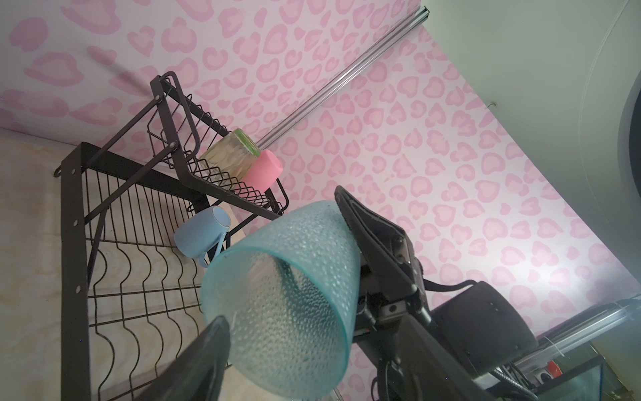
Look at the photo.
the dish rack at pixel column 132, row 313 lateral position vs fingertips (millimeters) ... left 286
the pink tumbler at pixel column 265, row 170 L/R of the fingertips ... left
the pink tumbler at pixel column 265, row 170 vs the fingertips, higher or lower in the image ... higher
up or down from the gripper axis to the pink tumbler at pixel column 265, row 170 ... down
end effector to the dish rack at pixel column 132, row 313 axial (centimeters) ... 18
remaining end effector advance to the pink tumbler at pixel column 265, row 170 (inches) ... 15
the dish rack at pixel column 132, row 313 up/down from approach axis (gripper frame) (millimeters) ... down 222
